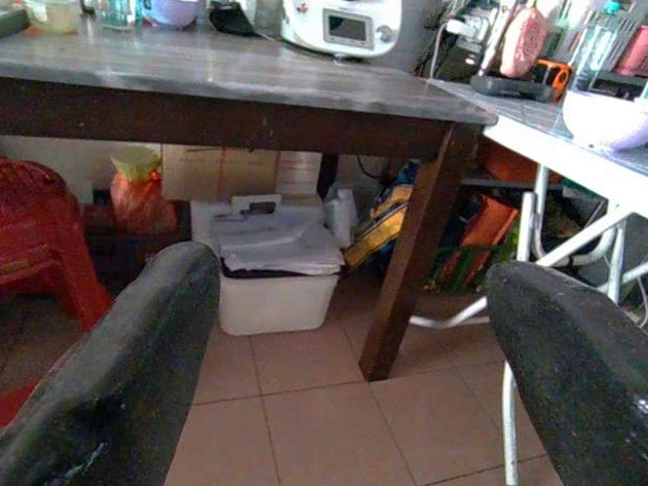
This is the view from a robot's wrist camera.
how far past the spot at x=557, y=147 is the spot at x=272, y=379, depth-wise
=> about 40.0 cm
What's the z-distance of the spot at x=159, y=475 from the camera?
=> about 7.2 cm
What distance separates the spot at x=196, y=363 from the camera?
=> about 8.7 cm
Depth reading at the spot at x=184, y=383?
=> about 8.0 cm
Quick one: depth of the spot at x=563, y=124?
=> about 72.0 cm
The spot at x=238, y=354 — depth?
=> about 104.9 cm
